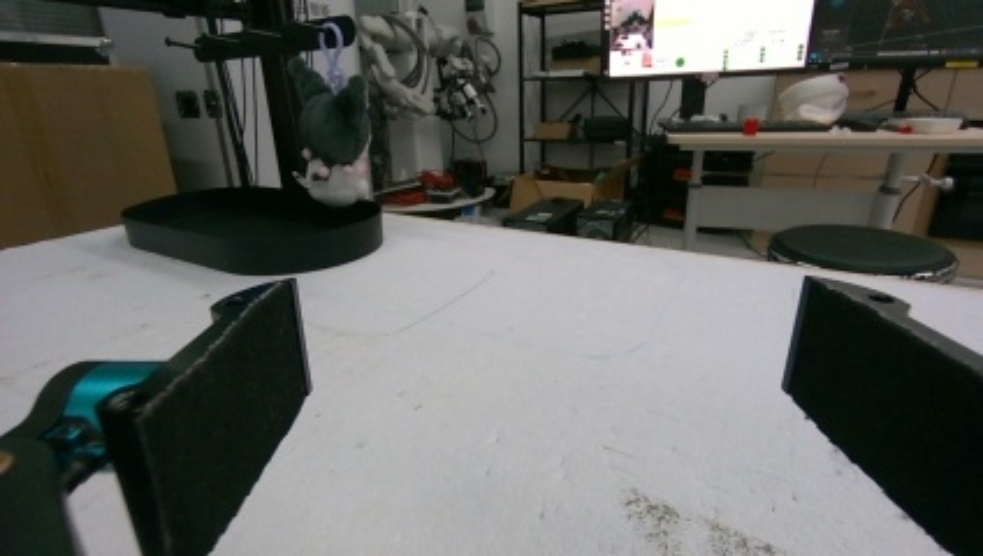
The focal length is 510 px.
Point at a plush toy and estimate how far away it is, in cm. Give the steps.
Location: (337, 133)
Opposite edges: (301, 133), (370, 127)
Size in pixels = sqrt((370 - 301)^2 + (133 - 127)^2) = 69 px
Physical size ≈ 6.2 cm
Distance = focal length * physical size / size in pixels = 510 * 6.2 / 69 = 45.8 cm
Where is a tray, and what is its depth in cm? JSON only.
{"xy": [272, 214], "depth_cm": 58.2}
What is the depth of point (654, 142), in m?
2.70
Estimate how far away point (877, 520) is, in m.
0.16
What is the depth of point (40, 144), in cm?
137.1
